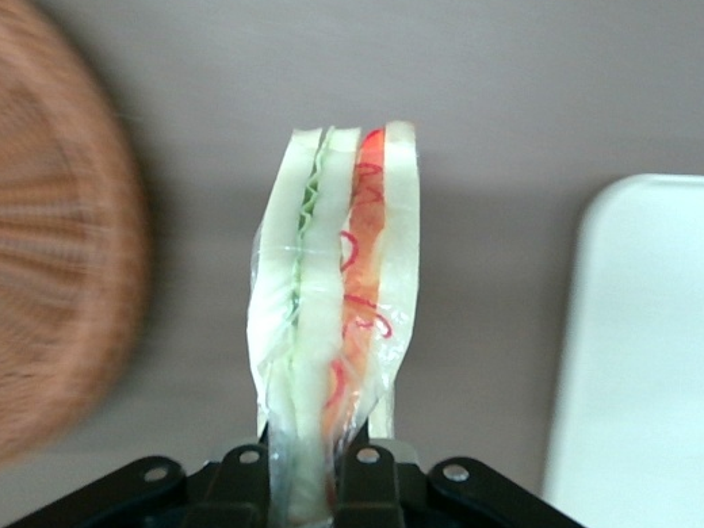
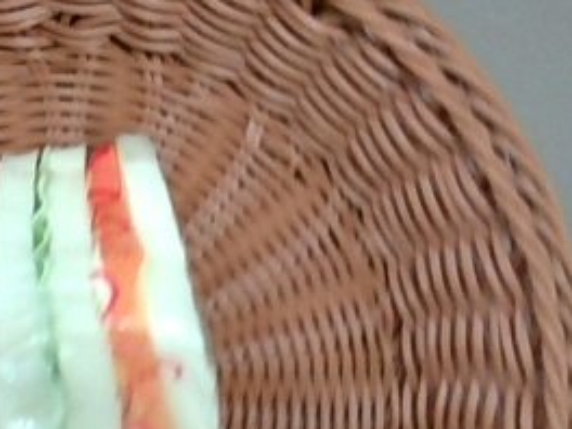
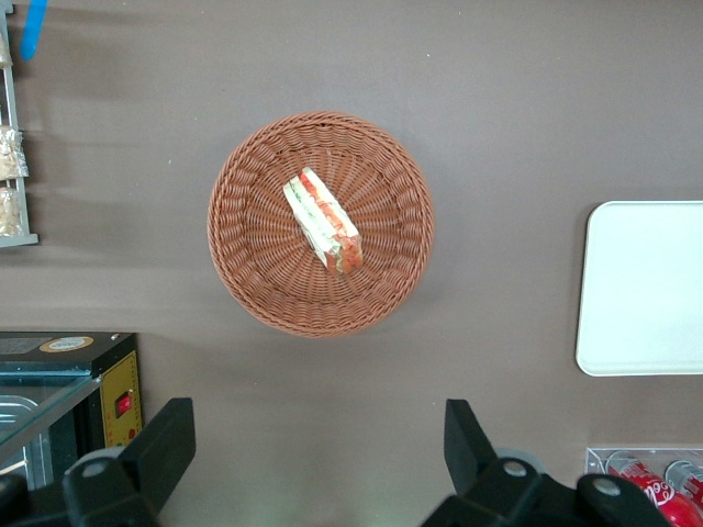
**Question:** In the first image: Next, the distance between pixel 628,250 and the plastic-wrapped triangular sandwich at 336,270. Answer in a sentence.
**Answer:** The distance separating pixel 628,250 and the plastic-wrapped triangular sandwich at 336,270 is roughly 0.228 m.

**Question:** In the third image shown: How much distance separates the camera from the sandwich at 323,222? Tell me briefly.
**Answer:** The sandwich at 323,222 sits 0.498 m from the camera.

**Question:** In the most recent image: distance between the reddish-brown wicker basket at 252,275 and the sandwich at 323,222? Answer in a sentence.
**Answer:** The estimated distance from the sandwich at 323,222 to the reddish-brown wicker basket at 252,275 is 0.156 m.

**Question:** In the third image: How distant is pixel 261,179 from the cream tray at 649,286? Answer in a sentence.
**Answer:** The real-world distance between the cream tray at 649,286 and pixel 261,179 is approximately 0.589 m.

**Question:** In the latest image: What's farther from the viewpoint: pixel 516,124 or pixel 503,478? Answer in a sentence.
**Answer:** Of pixel 516,124 and pixel 503,478, the one with the larger depth is pixel 516,124.

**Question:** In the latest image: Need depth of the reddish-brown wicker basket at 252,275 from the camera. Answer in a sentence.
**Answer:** The reddish-brown wicker basket at 252,275 has a depth from the camera of 0.593 m.

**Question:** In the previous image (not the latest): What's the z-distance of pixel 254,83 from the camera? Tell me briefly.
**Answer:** Pixel 254,83 has a depth from the camera of 0.261 m.

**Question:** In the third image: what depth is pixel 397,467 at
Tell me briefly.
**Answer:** Looking through the camera, pixel 397,467 is about 0.672 m away.

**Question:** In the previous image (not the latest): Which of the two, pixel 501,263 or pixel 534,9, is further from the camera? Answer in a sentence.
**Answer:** Measured from the camera, the farther of pixel 501,263 and pixel 534,9 is pixel 534,9.

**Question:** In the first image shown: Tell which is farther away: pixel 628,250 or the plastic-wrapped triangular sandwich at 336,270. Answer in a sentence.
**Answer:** Of pixel 628,250 and the plastic-wrapped triangular sandwich at 336,270, the more distant from the viewpoint is pixel 628,250.

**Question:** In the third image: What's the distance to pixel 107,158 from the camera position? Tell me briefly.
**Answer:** Along the camera's viewing axis, pixel 107,158 is 0.586 m out.

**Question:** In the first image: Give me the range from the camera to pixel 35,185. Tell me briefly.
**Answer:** Pixel 35,185 appears at a camera distance of 0.290 m.

